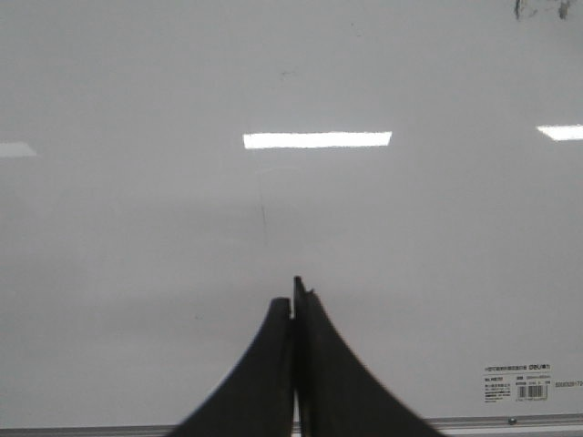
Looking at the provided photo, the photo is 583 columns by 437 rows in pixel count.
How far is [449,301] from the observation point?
0.317m

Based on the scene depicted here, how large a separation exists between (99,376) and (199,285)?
96 millimetres

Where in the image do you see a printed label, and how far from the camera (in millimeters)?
(528, 382), 325 millimeters

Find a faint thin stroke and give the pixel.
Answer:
(264, 224)

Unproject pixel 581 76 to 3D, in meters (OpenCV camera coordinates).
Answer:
(0.200, -0.090, 0.308)

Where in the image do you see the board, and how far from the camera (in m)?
(137, 228), 0.310 m

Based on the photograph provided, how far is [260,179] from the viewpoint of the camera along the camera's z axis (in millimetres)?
308

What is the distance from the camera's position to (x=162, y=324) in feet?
1.035

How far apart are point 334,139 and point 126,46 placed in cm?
15.3

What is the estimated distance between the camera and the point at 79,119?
0.305m

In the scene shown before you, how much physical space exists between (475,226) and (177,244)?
208 mm

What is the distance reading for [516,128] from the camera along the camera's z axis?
0.309 meters

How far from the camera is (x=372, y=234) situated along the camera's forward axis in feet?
1.025

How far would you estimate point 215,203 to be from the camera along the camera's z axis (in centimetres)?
30.9

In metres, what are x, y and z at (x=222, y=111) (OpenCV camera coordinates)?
(-0.045, -0.065, 0.304)

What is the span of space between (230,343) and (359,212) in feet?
0.424

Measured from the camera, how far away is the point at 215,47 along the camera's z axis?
301 mm
